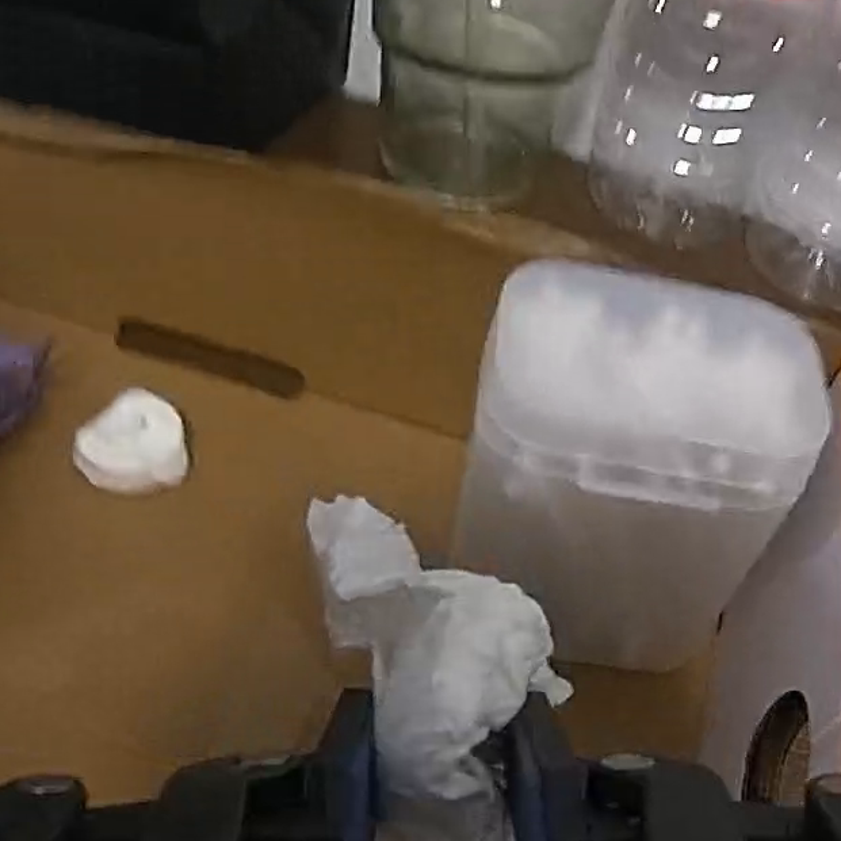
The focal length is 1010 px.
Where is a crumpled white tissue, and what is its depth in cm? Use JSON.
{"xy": [442, 653], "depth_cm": 12.4}
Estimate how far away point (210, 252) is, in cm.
24.8
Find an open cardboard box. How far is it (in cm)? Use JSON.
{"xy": [197, 206], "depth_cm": 23.9}
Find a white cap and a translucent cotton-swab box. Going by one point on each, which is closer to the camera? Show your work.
White cap: at (129, 443), depth ≈ 24.3 cm
Translucent cotton-swab box: at (631, 450), depth ≈ 18.4 cm
Comparison: 18.4 < 24.3
Closer to the camera: translucent cotton-swab box
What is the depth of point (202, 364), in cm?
27.1
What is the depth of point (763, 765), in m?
0.190
